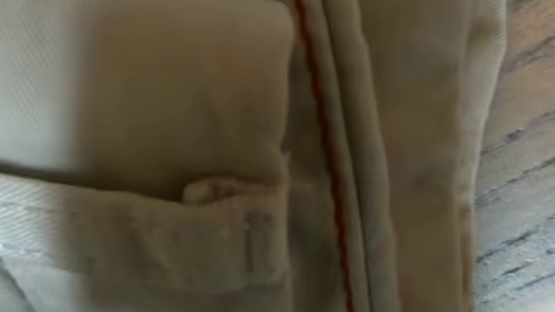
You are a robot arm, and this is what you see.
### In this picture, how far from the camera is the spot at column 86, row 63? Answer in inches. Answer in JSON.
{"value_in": 2.6}

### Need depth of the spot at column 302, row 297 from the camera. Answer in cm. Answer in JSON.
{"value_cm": 8.4}

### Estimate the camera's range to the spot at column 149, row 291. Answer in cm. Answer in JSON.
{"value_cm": 8.0}

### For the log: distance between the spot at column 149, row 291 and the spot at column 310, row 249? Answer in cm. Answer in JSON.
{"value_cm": 2.4}

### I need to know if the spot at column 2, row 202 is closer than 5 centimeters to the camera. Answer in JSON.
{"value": false}

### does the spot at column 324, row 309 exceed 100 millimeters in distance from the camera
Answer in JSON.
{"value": false}

